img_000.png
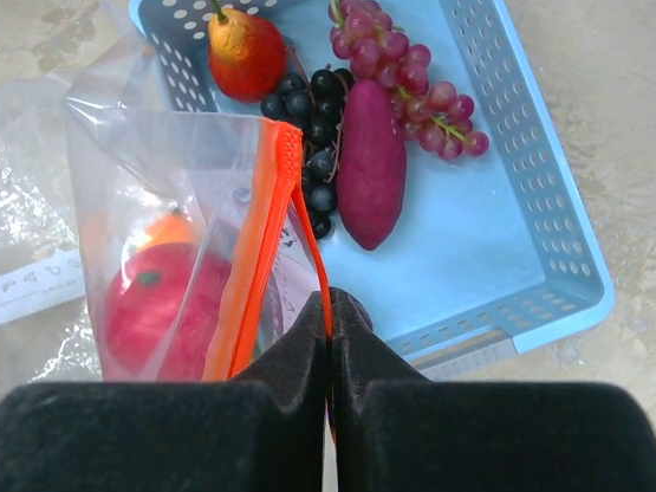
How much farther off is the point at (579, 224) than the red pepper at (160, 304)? My estimate is 4.1 centimetres.
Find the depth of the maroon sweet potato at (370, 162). 30.5 centimetres or so.
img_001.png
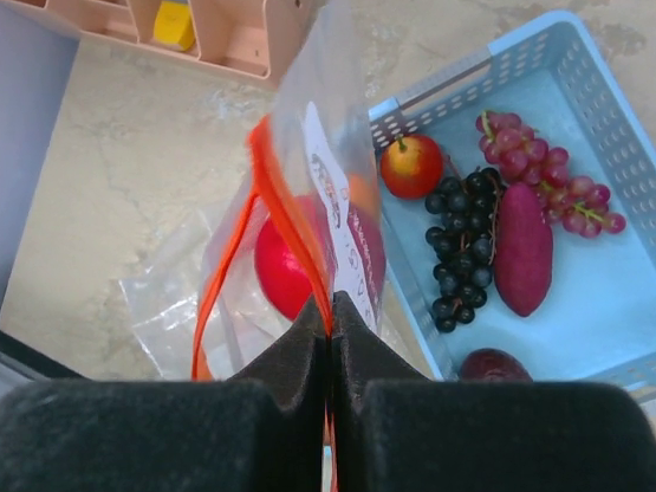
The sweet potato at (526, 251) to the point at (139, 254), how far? They're about 41.7 centimetres apart.
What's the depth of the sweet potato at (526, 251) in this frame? 37.1 centimetres or so.
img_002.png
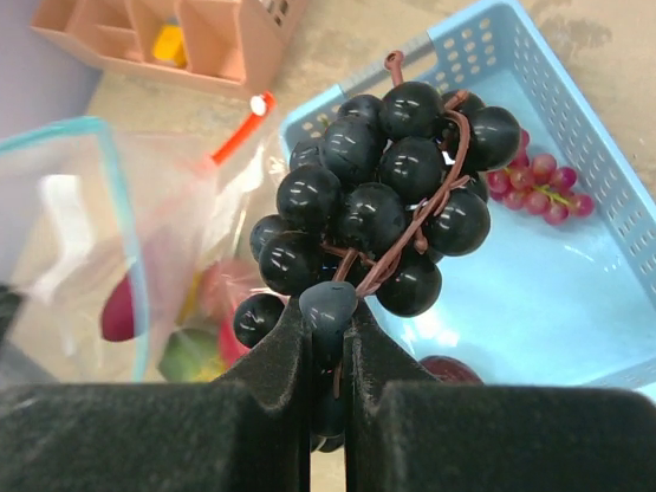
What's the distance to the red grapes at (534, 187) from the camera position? It's roughly 35.5 centimetres from the lens.
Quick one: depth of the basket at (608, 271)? The basket at (608, 271) sits about 34.5 centimetres away.
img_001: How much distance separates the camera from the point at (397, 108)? Depth: 37.7 centimetres.
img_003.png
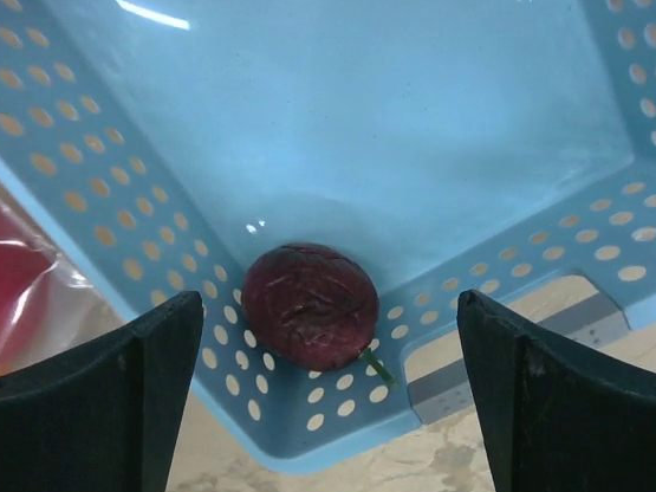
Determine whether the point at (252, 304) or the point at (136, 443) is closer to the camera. It's the point at (136, 443).
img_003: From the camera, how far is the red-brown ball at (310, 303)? About 18.3 centimetres from the camera.
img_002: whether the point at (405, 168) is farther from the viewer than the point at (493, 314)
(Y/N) N
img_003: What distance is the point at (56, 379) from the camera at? Depth: 7.9 centimetres.
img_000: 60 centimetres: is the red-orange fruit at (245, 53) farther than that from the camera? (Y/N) N
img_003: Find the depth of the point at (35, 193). 14.2 centimetres from the camera.
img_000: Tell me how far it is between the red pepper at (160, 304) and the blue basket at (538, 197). I'd say 24.6 centimetres.
